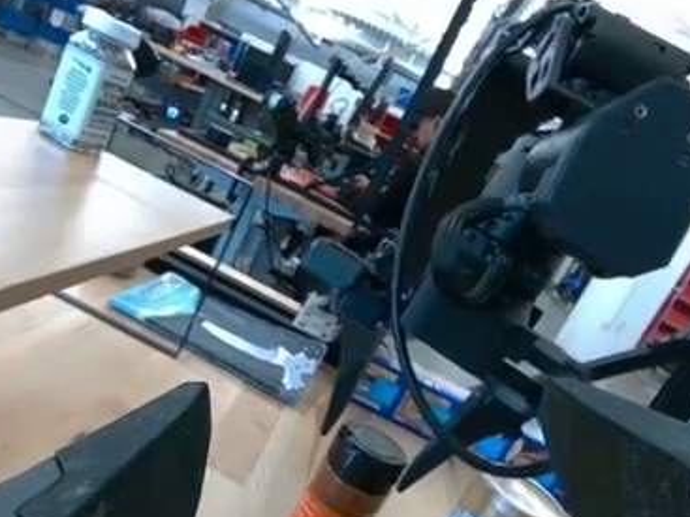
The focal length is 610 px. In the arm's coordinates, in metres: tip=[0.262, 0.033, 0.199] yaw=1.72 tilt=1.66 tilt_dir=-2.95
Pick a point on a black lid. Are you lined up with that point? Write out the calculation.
Black lid: at (367, 455)
Spot straight below the gripper: below the picture
Gap right in the picture ≈ 0.073 m
Gap up in the picture ≈ 0.214 m
Picture right, in the arm's axes = (cos(yaw), sin(yaw)) = (cos(1.72), sin(1.72)) = (-0.149, 0.989)
Picture up, in the arm's axes = (-sin(yaw), cos(yaw)) = (-0.989, -0.149)
Move = gap right * picture right + gap up * picture up = 0.073 * (-0.149, 0.989) + 0.214 * (-0.989, -0.149) = (-0.223, 0.040) m
Goal = tip + move = (0.262, 0.033) + (-0.223, 0.040) = (0.039, 0.073) m
Length of the move = sqrt((-0.223)^2 + 0.040^2) = 0.227 m
Lined up (within 0.02 m)? 0.227 >= 0.02, so no
